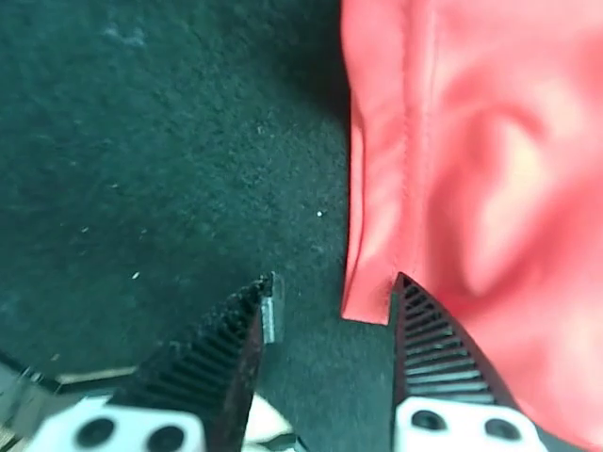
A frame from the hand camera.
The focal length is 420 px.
Prompt: What is the distance between the camera and the point at (404, 45), in centimeters? Just the number.
Response: 11.1

Prompt: What is the distance between the camera and the red shirt at (471, 169), in centimeters? Just the number.
Response: 12.0

Prompt: What is the distance between the camera and the point at (257, 86), in centimeters? Just the number.
Response: 11.5

Prompt: What is the distance between the camera and the point at (85, 19), in centimeters? Just the number.
Response: 11.0

Prompt: What is the distance between the camera and the point at (96, 25), in centimeters? Just the number.
Response: 11.1

Prompt: What is the distance between the camera and the point at (497, 209), in centimeters? Just the number.
Response: 12.3

Prompt: How far away from the viewer does the point at (77, 209) sit, in centimeters? Just the number.
Response: 13.4

